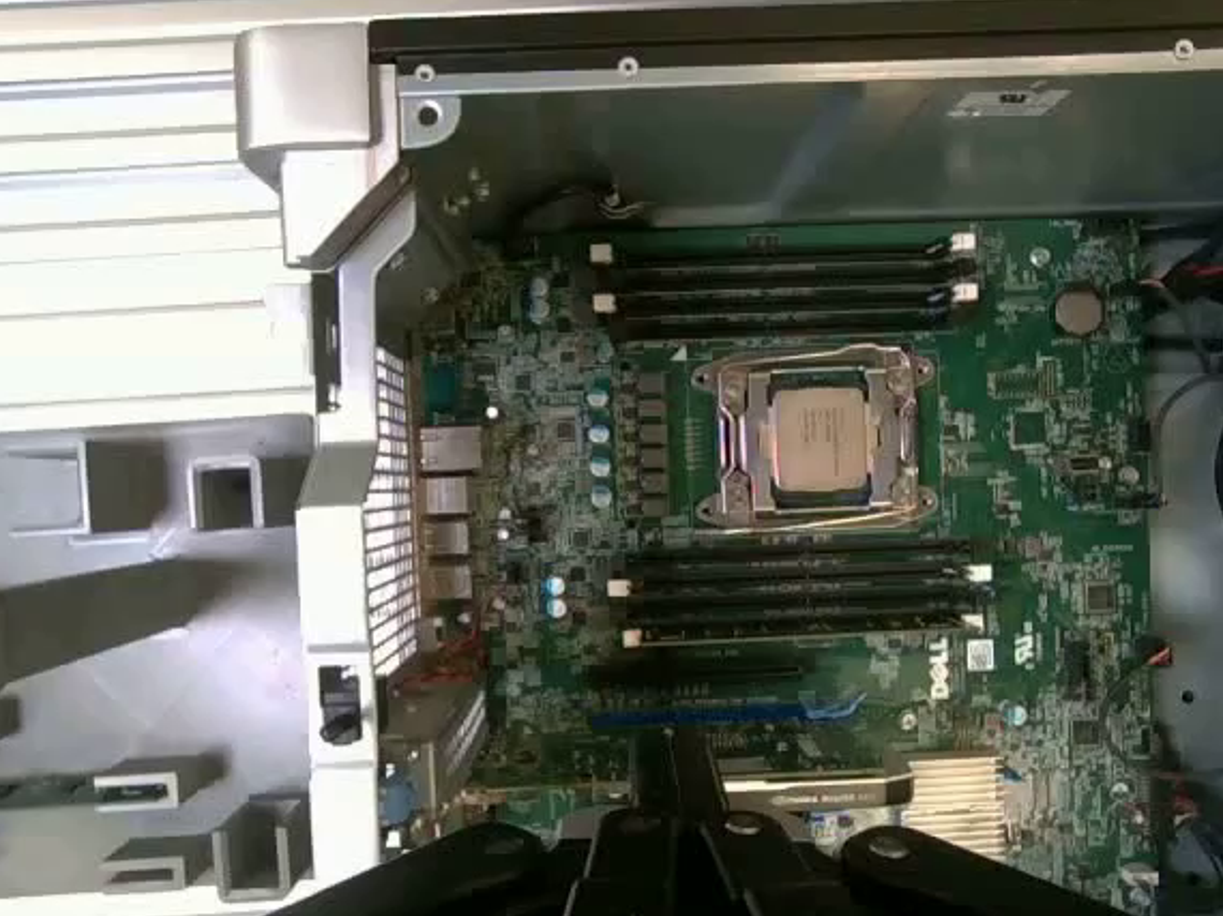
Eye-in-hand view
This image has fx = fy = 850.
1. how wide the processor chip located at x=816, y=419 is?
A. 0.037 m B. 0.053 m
A.
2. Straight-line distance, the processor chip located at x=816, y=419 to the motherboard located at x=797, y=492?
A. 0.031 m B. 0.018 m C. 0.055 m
A.
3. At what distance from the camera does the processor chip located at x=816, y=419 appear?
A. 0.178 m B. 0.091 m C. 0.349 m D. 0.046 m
C.
